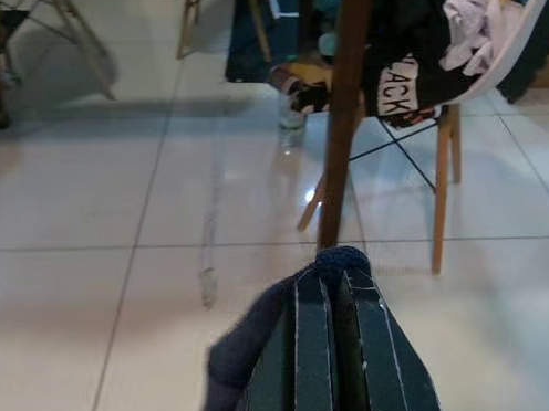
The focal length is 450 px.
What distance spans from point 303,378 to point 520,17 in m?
0.735

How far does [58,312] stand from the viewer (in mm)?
962

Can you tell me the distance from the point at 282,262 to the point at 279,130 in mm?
446

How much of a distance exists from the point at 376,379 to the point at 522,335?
992 mm

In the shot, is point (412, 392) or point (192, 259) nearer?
point (412, 392)

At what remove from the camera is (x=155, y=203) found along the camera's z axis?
117.6cm

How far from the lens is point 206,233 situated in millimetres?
1102

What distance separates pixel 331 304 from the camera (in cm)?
9.1

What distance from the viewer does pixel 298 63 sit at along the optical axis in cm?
82.4

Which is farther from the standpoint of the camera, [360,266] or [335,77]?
[335,77]

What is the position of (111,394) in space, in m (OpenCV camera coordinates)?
(-0.298, 0.349, 0.840)

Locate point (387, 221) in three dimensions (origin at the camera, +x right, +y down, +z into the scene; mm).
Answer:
(284, 41, 1120)

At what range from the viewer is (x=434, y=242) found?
977 mm

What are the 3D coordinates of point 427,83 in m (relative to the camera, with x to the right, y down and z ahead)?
(0.237, -0.188, 0.694)

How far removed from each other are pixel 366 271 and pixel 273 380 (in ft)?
0.164

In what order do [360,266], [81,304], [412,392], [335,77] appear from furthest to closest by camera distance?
[81,304] > [335,77] > [360,266] > [412,392]

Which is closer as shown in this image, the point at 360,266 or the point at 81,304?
the point at 360,266

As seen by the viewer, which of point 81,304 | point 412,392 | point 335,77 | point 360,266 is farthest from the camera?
point 81,304

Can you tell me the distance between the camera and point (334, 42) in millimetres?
686

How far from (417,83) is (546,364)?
2.003ft

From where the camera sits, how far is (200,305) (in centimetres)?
96.5

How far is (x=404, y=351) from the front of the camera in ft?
0.248

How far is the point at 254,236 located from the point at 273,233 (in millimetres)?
48
